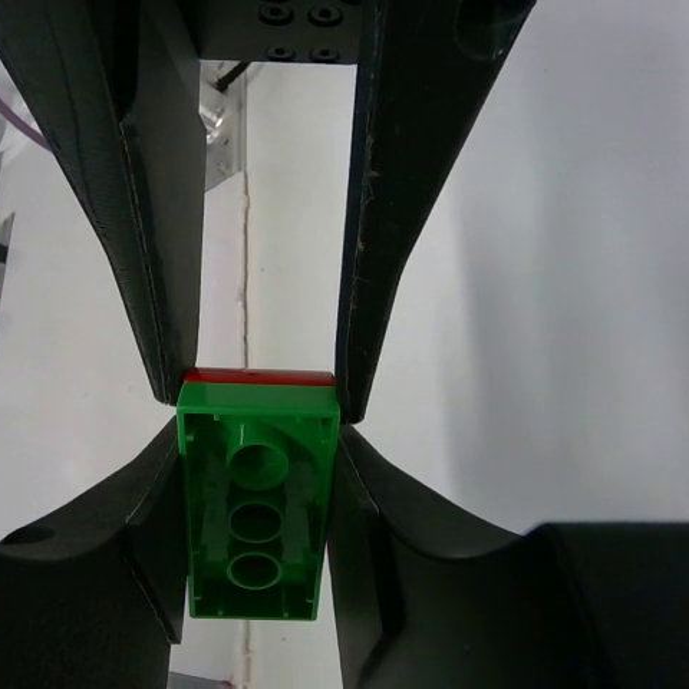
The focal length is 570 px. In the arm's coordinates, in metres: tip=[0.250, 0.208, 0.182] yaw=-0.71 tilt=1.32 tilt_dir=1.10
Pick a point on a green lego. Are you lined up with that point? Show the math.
Green lego: pixel (259, 444)
Going straight down, the gripper lands at: (519, 495)
Error right in the picture ≈ 0.025 m (measured in the arm's xy plane; from this camera angle, the point appears left of the landing spot)
Error up in the picture ≈ -0.010 m (measured in the arm's xy plane; from this camera angle, the point appears above the landing spot)
Picture right, in the arm's axes = (cos(yaw), sin(yaw)) = (cos(-0.71), sin(-0.71)) = (0.758, -0.652)
Picture up, in the arm's axes = (-sin(yaw), cos(yaw)) = (0.652, 0.758)
Move = error right * picture right + error up * picture up = 0.025 * (0.758, -0.652) + (-0.010) * (0.652, 0.758) = (0.012, -0.024) m
Goal = tip + move = (0.250, 0.208) + (0.012, -0.024) = (0.262, 0.184) m
Distance to move = sqrt(0.012^2 + (-0.024)^2) = 0.027 m
Lined up (within 0.02 m)? 0.027 >= 0.02, so no
